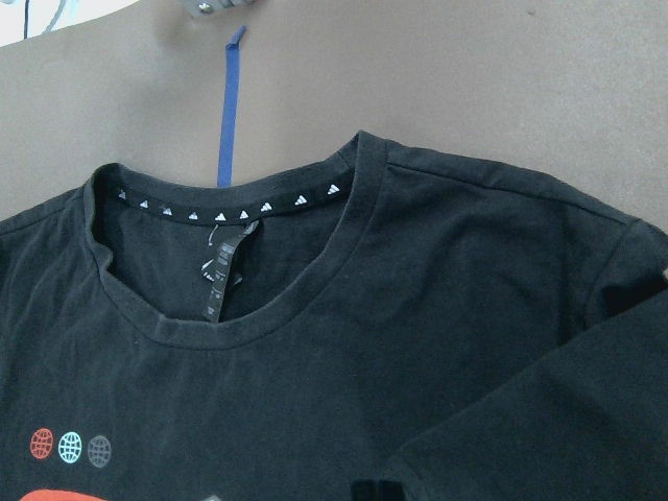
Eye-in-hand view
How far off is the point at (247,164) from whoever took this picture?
299 millimeters

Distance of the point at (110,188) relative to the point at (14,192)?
96 millimeters

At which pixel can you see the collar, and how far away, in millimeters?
(223,271), 272 millimeters

